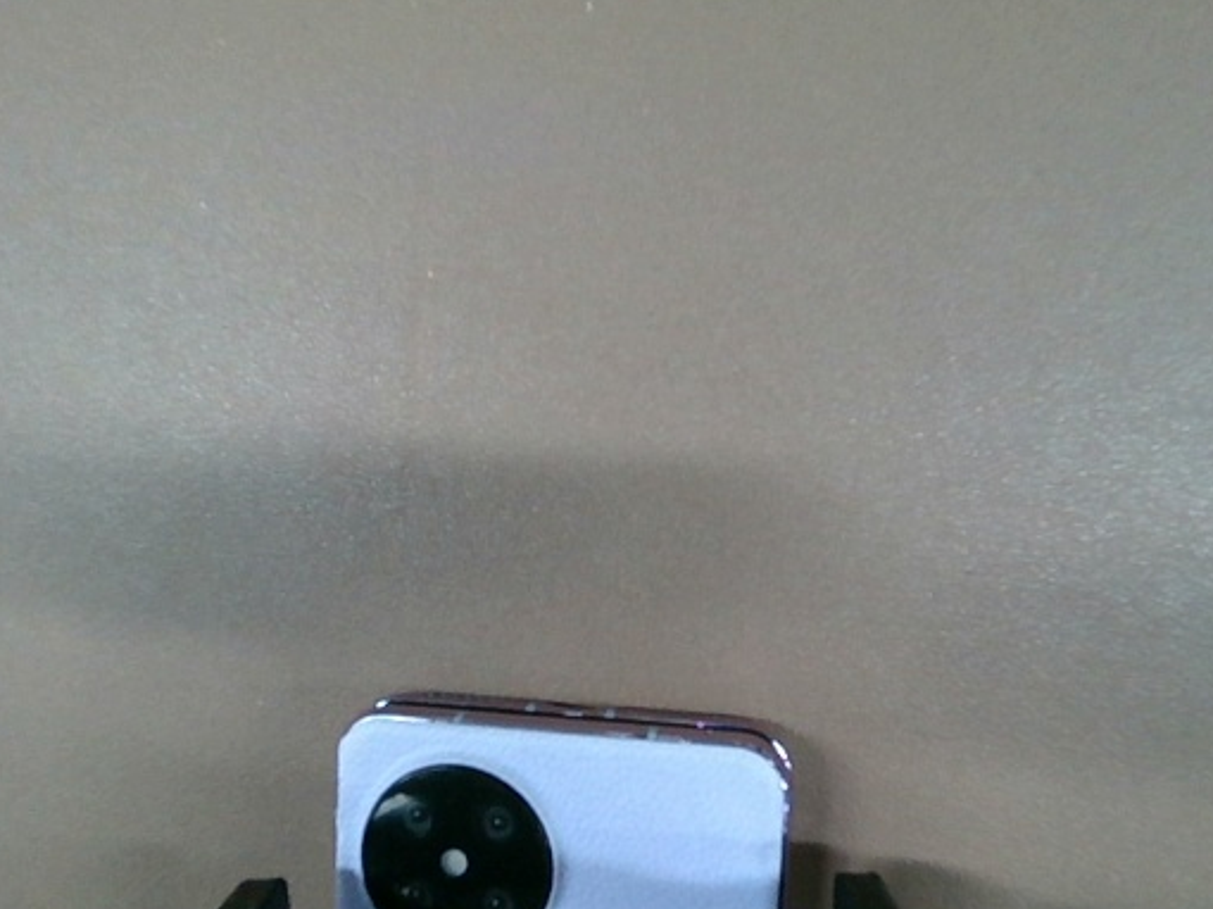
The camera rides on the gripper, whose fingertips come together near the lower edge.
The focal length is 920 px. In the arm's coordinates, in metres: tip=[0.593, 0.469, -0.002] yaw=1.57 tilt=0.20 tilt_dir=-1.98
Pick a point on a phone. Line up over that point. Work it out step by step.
Phone: pixel (562, 869)
Spot straight below the gripper: (563, 893)
Gap right in the picture ≈ 0.005 m
Gap up in the picture ≈ 0.012 m
Picture right, in the arm's axes = (cos(yaw), sin(yaw)) = (cos(1.57), sin(1.57)) = (0.001, 1.000)
Picture up, in the arm's axes = (-sin(yaw), cos(yaw)) = (-1.000, 0.001)
Move = gap right * picture right + gap up * picture up = 0.005 * (0.001, 1.000) + 0.012 * (-1.000, 0.001) = (-0.012, 0.005) m
New position = tip + move = (0.593, 0.469) + (-0.012, 0.005) = (0.581, 0.474) m
Length of the move = sqrt((-0.012)^2 + 0.005^2) = 0.013 m
Already lined up (within 0.02 m)? 0.013 < 0.02, so yes
